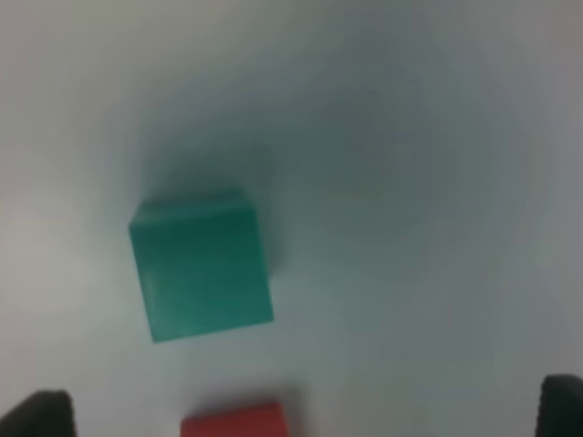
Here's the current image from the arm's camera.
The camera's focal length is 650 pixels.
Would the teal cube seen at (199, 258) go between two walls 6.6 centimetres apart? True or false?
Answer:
True.
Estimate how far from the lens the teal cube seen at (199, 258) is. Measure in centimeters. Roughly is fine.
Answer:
20
